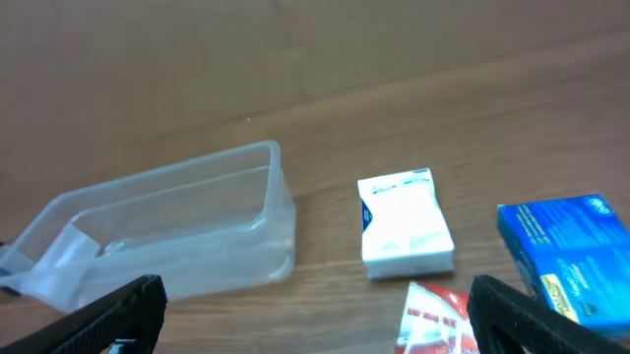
Compared to 2 inches, is the white box at (408, 249) wider?
Answer: Yes.
Find the distance between the container at (189, 221) and the camera. (in inches)
Answer: 17.8
